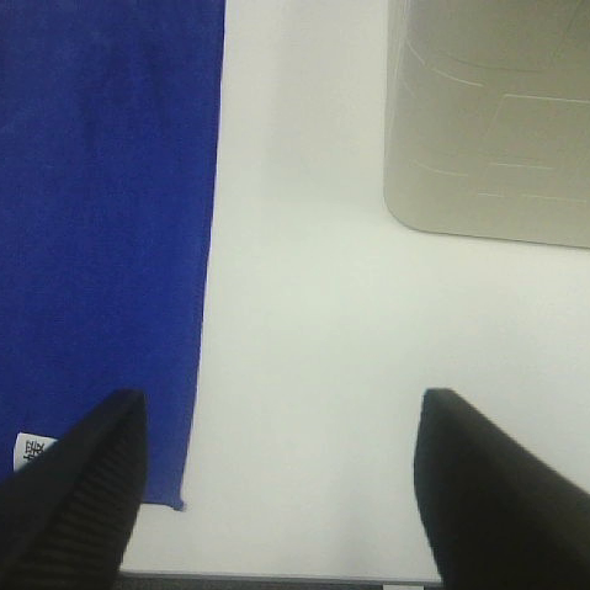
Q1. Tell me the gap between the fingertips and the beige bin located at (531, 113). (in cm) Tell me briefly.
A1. Approximately 25.4 centimeters.

